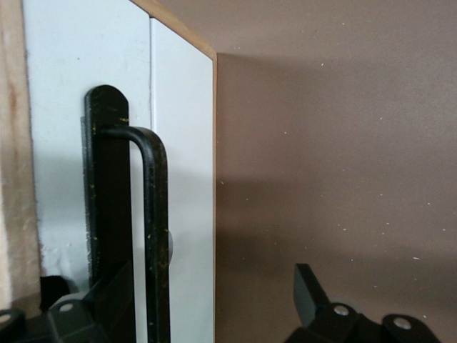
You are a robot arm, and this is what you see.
Exercise: find the lateral displacement from the fingertips to the thin black handle at pixel [155, 236]. A rough figure will do. Reply in plain English.
Answer: I'd say 1 inch left.
Does the hand have to go higher or lower in its camera image to point at the drawer at pixel [65, 128]? Reply in plain English.
Answer: Up, toward the drawer at pixel [65, 128].
what depth is the thin black handle at pixel [155, 236] at
A rough figure will do. Reply in plain English.
Answer: Maybe 5 inches.
Left or right: where is the drawer at pixel [65, 128] relative to the jaws? Reply in plain English.
Answer: My answer: left.
If I'm looking through this camera, how far away is the drawer at pixel [65, 128]? A rough figure will do. Reply in plain English.
Answer: It's 5 inches away.
